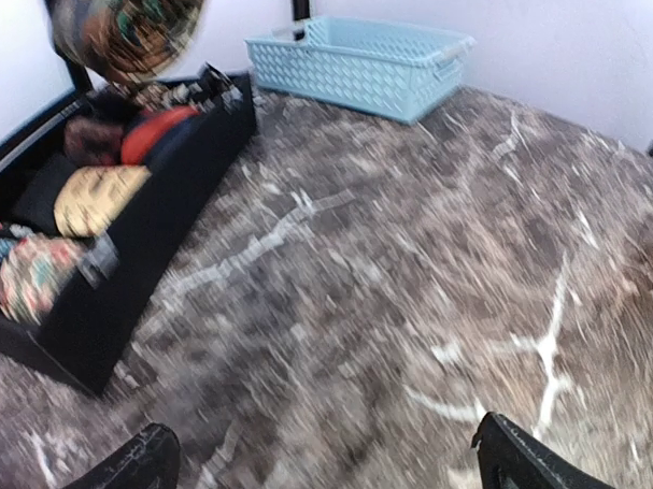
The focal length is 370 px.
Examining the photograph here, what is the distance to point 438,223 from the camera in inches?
11.64

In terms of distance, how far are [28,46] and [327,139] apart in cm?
41.9

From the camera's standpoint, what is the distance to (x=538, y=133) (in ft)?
1.354

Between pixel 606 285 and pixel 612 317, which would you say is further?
pixel 606 285

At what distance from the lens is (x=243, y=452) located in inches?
6.77

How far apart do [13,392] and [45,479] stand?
79 mm

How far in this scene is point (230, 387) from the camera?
0.658 ft

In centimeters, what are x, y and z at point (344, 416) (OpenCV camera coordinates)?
(1.0, 9.4, 18.6)

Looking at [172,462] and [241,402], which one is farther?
[241,402]

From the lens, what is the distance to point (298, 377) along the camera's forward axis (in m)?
0.205

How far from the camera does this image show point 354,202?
1.049 ft

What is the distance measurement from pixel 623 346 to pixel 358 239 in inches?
8.66

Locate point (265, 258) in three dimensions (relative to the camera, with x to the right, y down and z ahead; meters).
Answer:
(-0.046, 0.011, 0.276)

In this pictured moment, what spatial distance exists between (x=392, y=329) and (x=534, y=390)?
0.099 m

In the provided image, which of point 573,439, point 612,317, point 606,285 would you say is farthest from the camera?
point 606,285

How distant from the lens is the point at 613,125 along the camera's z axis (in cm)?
45.7

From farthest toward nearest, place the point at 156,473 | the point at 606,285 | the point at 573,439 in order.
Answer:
the point at 606,285
the point at 573,439
the point at 156,473

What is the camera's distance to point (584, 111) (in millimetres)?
479

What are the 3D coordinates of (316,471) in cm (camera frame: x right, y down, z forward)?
(-0.5, 11.6, 16.5)

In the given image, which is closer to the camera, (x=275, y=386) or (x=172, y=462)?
(x=172, y=462)

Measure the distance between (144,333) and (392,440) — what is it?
0.174 meters

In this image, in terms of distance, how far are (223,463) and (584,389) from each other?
0.718 feet

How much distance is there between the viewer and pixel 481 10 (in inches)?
19.43
